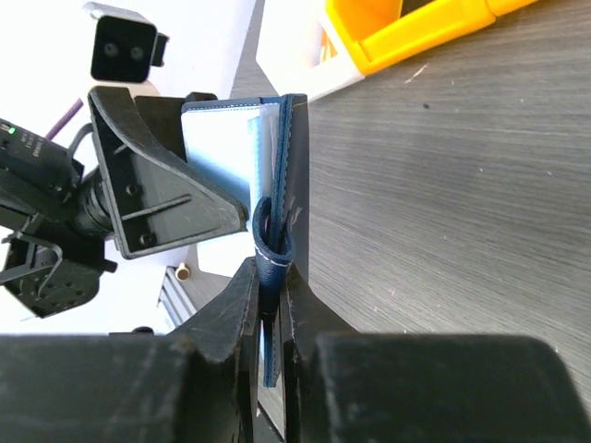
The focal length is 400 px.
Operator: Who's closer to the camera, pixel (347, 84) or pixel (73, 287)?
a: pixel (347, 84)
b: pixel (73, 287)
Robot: b
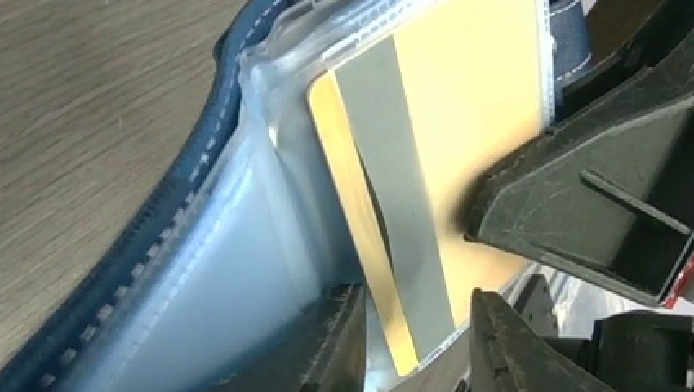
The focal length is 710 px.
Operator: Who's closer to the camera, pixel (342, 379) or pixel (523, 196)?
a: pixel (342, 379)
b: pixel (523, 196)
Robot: a
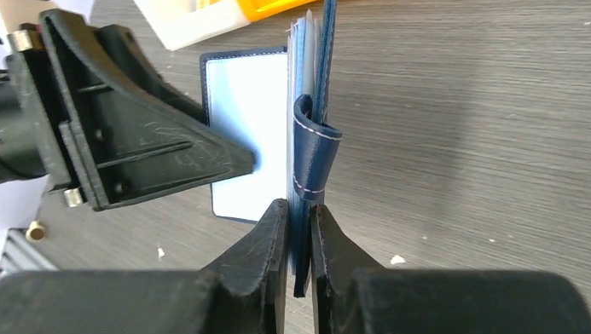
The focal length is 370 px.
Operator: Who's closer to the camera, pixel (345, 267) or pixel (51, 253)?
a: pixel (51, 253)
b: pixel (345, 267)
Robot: b
